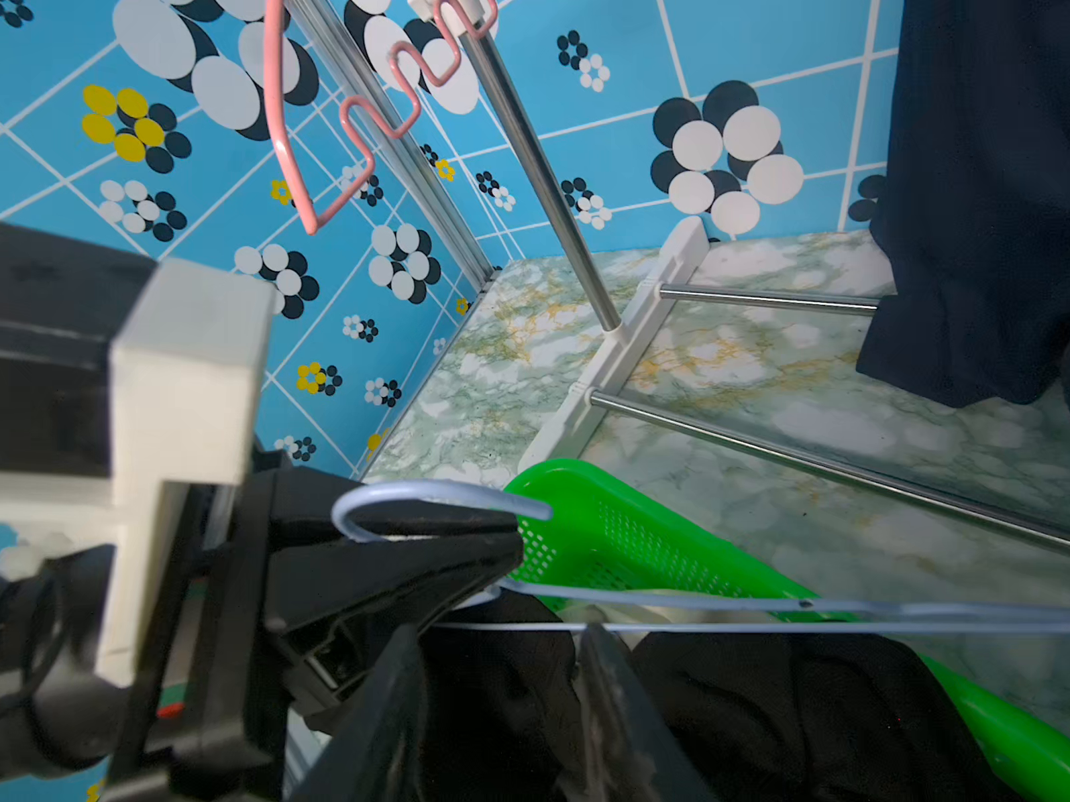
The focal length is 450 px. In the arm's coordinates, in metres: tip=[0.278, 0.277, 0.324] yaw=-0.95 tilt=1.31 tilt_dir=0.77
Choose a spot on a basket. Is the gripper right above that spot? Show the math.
Basket: pixel (614, 540)
Where the gripper would land: below the image
Offset right in the image: about -0.025 m
Offset up in the image: about 0.166 m
Image right, in the arm's axes = (cos(yaw), sin(yaw)) = (cos(-0.95), sin(-0.95)) = (0.582, -0.813)
Image up, in the arm's axes = (-sin(yaw), cos(yaw)) = (0.813, 0.582)
Move = offset right * image right + offset up * image up = -0.025 * (0.582, -0.813) + 0.166 * (0.813, 0.582) = (0.120, 0.117) m
Target = tip + move = (0.278, 0.277) + (0.120, 0.117) = (0.398, 0.394) m
Length of the move = sqrt(0.120^2 + 0.117^2) = 0.168 m
Lined up (within 0.02 m)? 0.168 >= 0.02, so no
